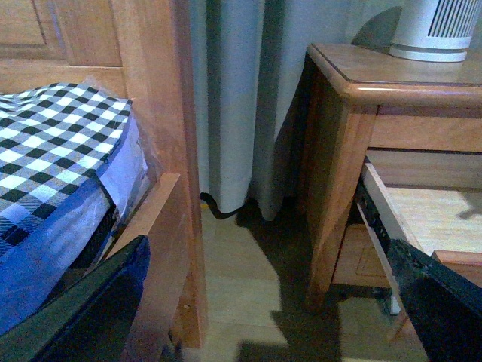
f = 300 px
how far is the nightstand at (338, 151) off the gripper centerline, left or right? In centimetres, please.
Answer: 13.6 cm to the right, approximately.
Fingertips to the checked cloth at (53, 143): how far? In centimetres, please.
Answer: Estimated at 22.2 cm.
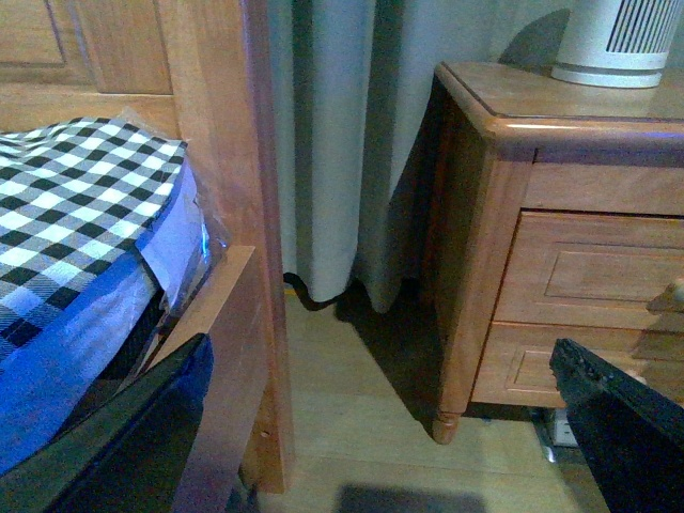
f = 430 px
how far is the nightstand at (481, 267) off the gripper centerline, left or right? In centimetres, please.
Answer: 14.2 cm to the right, approximately.
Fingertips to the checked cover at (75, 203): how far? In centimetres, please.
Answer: Estimated at 22.1 cm.
